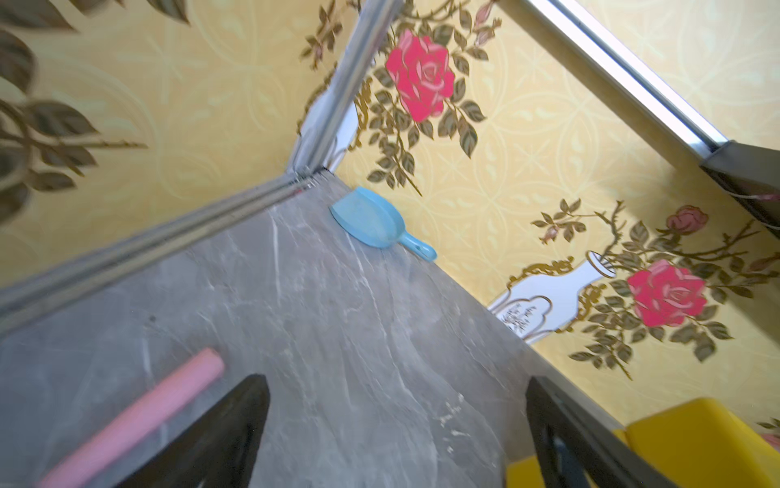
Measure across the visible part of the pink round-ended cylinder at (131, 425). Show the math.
Physical size ≈ 2.2 cm
Edge pixels: (121, 412), (142, 439)
Size in pixels = √((142 - 121)² + (439 - 412)²) = 34 px
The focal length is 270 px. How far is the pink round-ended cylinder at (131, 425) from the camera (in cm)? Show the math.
Distance from the camera = focal length × physical size / size in pixels = 270 × 2.2 / 34 = 17.5 cm
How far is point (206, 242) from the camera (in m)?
0.314
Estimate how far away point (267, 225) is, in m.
0.379
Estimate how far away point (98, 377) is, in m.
0.199
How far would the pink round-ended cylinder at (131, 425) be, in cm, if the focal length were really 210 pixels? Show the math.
Distance from the camera = focal length × physical size / size in pixels = 210 × 2.2 / 34 = 13.6 cm
